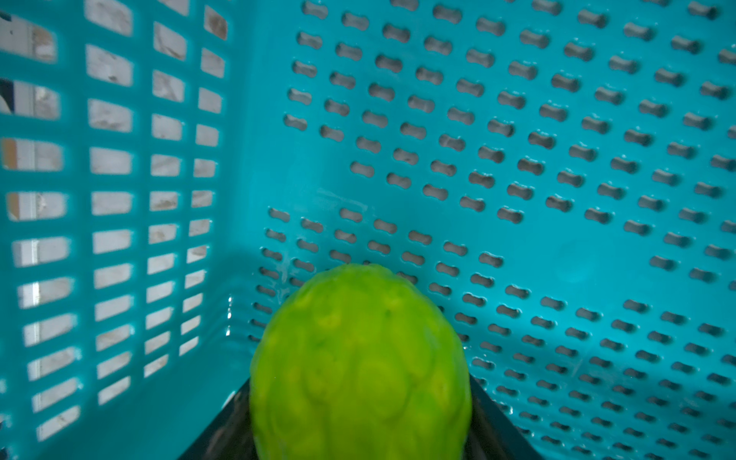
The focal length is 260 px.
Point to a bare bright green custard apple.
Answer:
(360, 358)

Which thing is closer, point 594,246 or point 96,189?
point 96,189

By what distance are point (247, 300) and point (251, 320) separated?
10 millimetres

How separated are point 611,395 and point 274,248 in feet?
0.531

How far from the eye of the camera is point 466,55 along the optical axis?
0.287 ft

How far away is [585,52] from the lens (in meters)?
0.086

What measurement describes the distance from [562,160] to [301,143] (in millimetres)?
96

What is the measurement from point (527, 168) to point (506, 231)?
0.075 ft

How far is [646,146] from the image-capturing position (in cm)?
9.0

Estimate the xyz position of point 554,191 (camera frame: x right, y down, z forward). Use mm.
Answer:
(70, -17, 95)

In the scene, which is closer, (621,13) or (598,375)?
(621,13)

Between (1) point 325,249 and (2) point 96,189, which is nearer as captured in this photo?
(2) point 96,189

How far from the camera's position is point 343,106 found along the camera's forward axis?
9.8cm

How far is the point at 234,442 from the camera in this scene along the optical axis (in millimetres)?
77

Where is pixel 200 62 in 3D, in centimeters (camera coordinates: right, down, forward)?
(-5.5, -5.6, 8.7)

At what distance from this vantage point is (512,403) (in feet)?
0.246

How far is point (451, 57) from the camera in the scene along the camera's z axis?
0.088 meters

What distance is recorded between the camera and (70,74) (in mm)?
64
